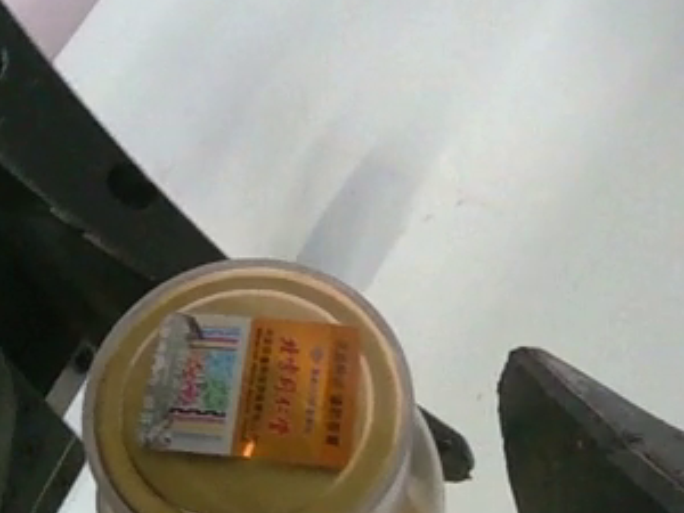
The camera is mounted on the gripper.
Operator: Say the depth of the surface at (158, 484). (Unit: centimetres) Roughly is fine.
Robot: About 11 cm from the camera.
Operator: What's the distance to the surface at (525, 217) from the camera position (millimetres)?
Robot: That's 507 mm.
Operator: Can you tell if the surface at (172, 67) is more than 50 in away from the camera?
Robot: No
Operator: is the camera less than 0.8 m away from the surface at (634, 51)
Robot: Yes
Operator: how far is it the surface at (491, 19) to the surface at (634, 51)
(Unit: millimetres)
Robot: It comes to 87 mm.
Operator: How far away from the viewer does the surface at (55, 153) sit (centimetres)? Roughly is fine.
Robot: 16 cm, roughly.
